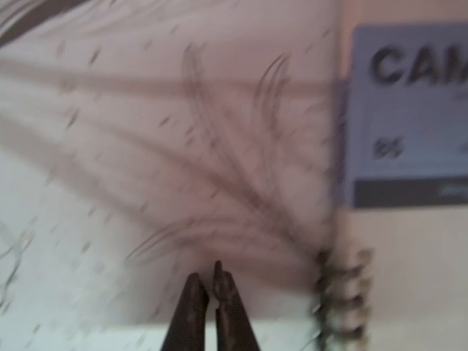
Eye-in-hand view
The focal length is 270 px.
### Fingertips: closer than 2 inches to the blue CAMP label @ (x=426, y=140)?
no

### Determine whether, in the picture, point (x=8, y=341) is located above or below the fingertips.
below

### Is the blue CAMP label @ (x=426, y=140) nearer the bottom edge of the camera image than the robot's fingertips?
no

